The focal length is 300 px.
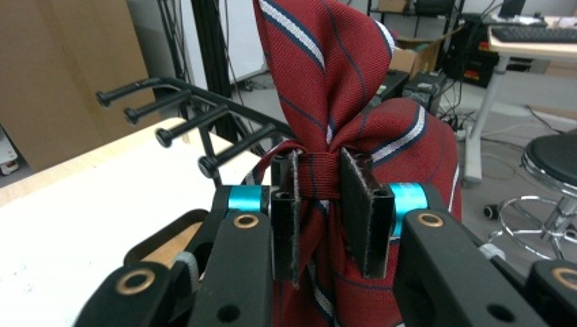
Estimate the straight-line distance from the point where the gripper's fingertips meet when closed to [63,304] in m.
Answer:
0.314

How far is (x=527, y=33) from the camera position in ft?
3.307

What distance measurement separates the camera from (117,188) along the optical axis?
1.396 ft

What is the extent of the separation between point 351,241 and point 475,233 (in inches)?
51.02

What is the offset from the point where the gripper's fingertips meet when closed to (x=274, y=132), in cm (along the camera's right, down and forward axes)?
(-1.7, -2.4, 5.9)

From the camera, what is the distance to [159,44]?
6.581 ft

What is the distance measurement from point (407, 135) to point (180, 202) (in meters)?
0.350

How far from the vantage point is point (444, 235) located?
2.46 inches

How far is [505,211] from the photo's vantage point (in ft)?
3.886

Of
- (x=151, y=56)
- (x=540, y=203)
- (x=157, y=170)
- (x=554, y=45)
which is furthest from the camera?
(x=151, y=56)

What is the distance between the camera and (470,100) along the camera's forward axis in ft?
6.879

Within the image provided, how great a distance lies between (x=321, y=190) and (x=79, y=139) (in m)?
1.962

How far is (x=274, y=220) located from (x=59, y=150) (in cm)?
198.2

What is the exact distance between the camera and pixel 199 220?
350 mm

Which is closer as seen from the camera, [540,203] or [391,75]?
[540,203]

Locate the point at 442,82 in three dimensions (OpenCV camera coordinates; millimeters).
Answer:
(832, -433, 1585)

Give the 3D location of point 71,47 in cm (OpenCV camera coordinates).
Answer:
(-109.3, -58.4, 147.9)

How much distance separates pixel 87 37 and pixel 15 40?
28.3cm

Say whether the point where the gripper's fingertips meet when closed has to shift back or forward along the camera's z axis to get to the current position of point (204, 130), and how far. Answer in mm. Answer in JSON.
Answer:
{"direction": "forward", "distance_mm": 135}

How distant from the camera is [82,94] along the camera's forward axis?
5.212 ft

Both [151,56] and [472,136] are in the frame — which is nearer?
[472,136]

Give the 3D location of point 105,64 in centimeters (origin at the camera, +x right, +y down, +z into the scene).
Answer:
(-100.6, -54.0, 161.6)

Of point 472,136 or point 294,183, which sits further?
point 472,136

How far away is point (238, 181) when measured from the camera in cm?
43.0

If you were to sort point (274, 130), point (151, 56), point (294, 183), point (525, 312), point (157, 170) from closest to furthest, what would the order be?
point (525, 312)
point (294, 183)
point (274, 130)
point (157, 170)
point (151, 56)

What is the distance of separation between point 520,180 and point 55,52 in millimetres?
2329

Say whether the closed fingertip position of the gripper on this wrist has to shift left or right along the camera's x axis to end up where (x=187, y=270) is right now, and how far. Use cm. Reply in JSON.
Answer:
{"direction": "left", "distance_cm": 3.0}
